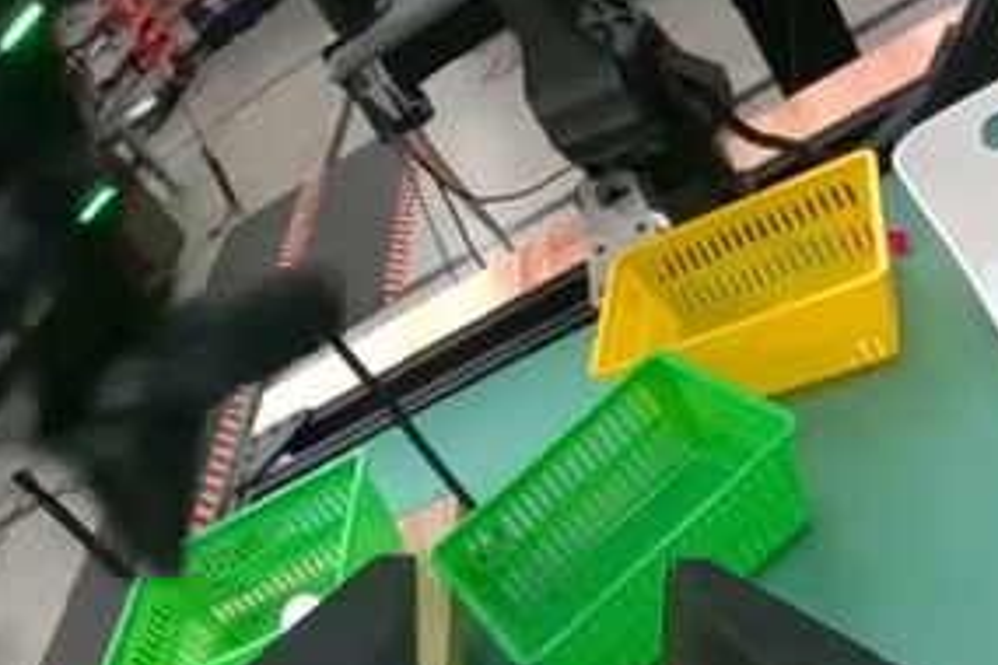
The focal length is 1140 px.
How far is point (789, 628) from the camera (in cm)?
8.8
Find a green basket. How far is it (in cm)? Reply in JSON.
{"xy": [667, 484], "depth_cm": 58.0}
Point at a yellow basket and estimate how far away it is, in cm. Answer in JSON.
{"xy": [793, 320], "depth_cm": 54.4}
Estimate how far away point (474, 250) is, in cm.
145.7
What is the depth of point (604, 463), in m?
0.577
